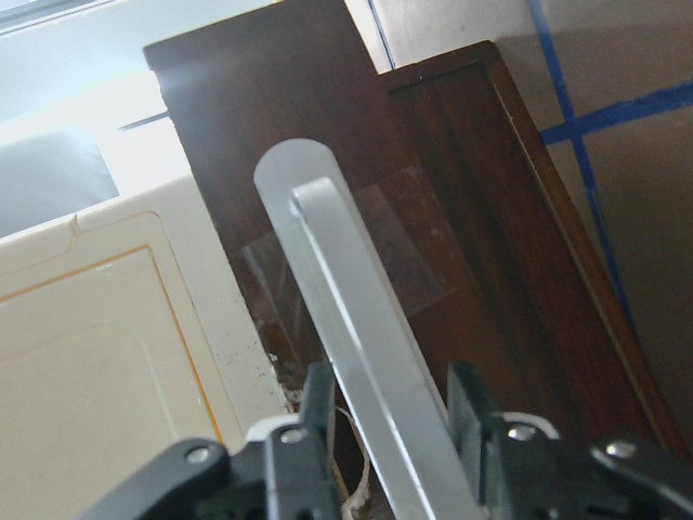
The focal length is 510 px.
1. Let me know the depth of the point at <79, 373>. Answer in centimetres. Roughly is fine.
About 28 centimetres from the camera.
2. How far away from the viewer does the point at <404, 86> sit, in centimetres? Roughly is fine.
The camera is 31 centimetres from the point at <404, 86>.
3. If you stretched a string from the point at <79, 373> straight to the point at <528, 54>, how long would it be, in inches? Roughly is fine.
12 inches
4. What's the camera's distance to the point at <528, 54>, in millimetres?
It's roughly 298 millimetres from the lens.
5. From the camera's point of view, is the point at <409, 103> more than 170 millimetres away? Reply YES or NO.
YES.
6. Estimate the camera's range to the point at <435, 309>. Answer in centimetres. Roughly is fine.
Roughly 20 centimetres.
